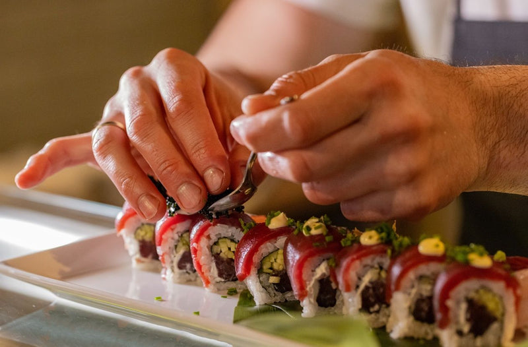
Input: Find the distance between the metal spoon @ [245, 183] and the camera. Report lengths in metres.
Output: 0.530 metres
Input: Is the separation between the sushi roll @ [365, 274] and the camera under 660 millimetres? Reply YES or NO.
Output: YES
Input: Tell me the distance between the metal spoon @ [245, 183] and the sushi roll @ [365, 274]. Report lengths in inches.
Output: 3.7 inches
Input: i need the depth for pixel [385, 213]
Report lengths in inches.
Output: 18.7 inches
